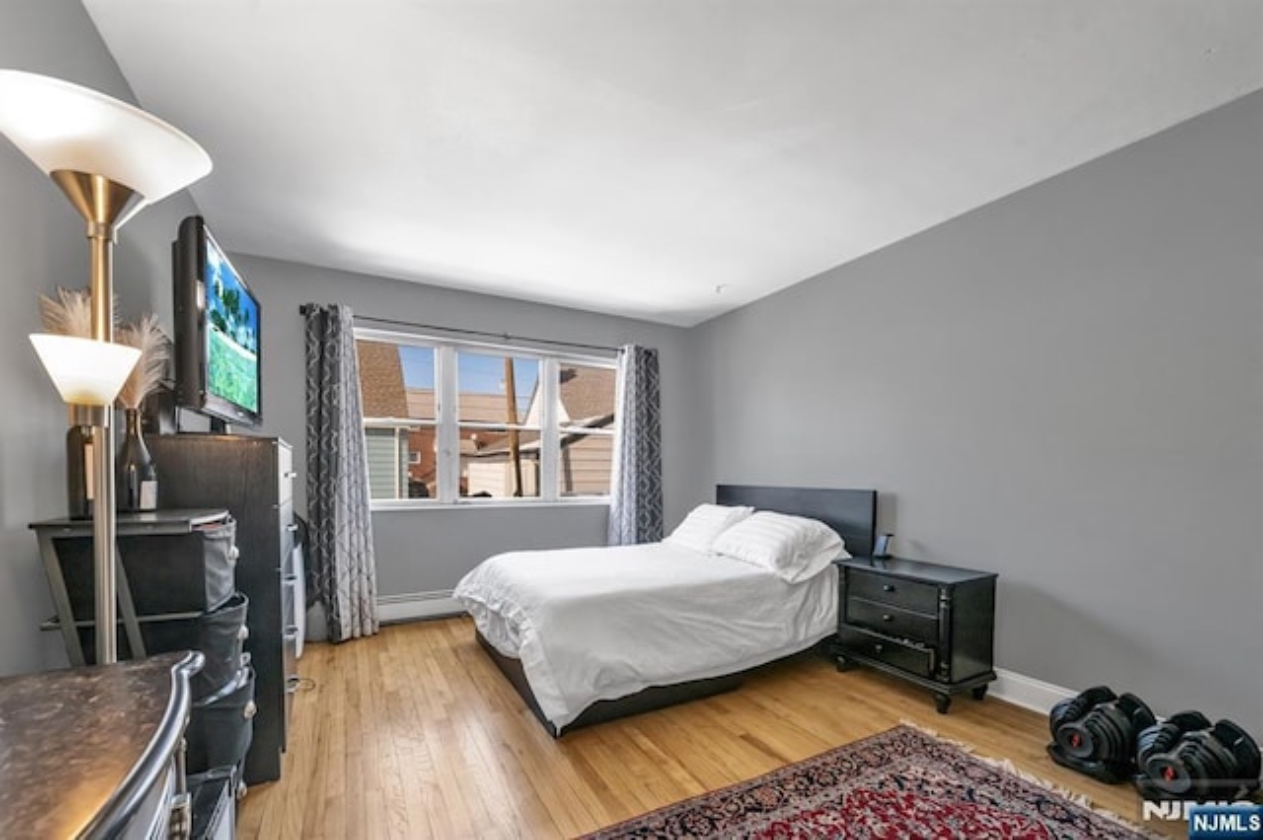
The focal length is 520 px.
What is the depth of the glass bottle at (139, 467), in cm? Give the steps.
Opposite edges: (135, 409), (138, 511)
Real size ≈ 31.4 cm
Size in pixels = sqrt((138 - 135)^2 + (511 - 409)^2) = 102 px
Depth = focal length * real size / size in pixels = 520 * 31.4 / 102 = 160.1 cm
